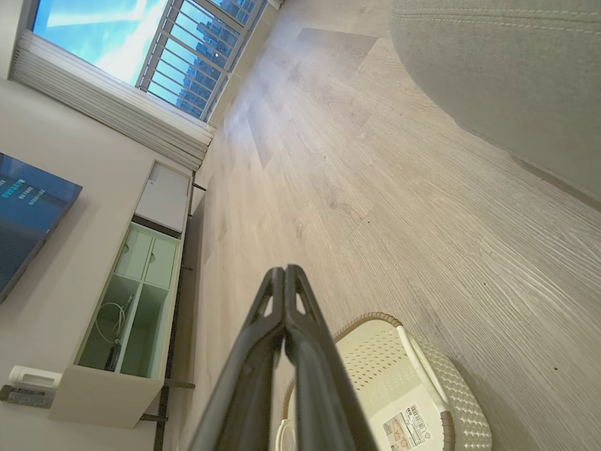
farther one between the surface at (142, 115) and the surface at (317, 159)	the surface at (142, 115)
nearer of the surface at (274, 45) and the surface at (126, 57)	the surface at (274, 45)
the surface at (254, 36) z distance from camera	3.5 m
